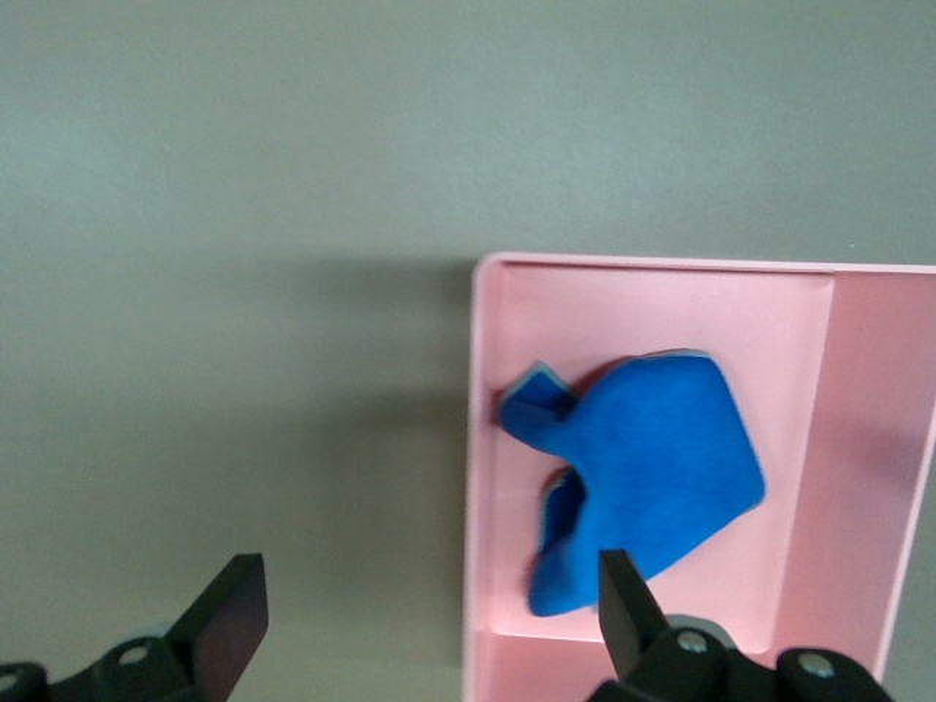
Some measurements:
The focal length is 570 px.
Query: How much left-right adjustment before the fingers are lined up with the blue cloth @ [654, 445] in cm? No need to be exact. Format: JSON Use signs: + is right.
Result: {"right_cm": 13}
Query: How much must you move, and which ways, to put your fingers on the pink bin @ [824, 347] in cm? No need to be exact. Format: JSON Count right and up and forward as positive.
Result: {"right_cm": 26, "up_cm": 4, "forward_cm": 23}
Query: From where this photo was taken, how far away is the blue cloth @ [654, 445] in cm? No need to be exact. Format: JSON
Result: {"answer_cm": 38}
